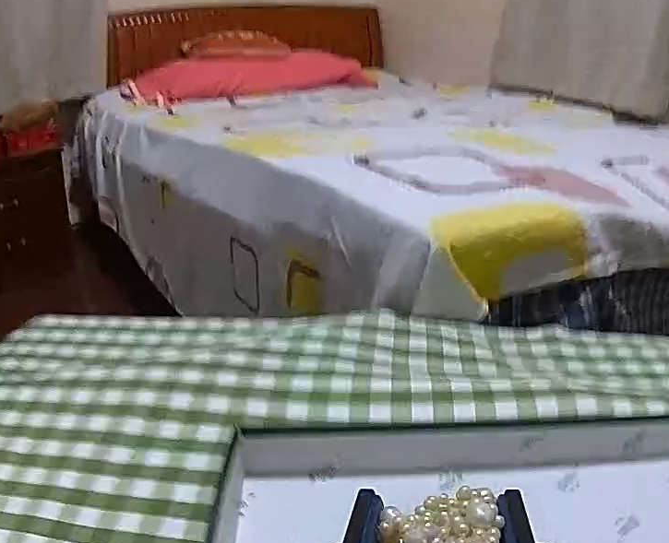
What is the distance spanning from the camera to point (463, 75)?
2.405 metres

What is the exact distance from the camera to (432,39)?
2.521 meters

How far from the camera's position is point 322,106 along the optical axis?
5.103ft

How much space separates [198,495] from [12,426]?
18.2 cm

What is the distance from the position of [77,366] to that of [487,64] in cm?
222.1

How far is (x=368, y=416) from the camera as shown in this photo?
37.6 centimetres

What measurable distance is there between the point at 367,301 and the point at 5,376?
1.254 ft

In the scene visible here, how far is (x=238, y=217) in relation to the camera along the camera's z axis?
85.9 centimetres

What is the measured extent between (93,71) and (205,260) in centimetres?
150.3

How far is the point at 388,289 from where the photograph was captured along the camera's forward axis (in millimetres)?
580

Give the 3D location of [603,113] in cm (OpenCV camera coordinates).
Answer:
(89.4, -57.9, 176.9)

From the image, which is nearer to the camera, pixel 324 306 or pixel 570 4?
pixel 324 306

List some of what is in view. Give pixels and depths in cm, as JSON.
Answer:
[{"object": "bed", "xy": [423, 206], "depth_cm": 60.6}]

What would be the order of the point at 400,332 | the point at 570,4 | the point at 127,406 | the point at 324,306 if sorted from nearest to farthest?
1. the point at 127,406
2. the point at 400,332
3. the point at 324,306
4. the point at 570,4

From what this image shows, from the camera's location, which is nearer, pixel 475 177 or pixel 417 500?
pixel 417 500

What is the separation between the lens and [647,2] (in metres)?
1.489

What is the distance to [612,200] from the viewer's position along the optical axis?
73.4 cm

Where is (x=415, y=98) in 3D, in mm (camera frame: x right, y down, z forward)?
(244, -569, 1787)
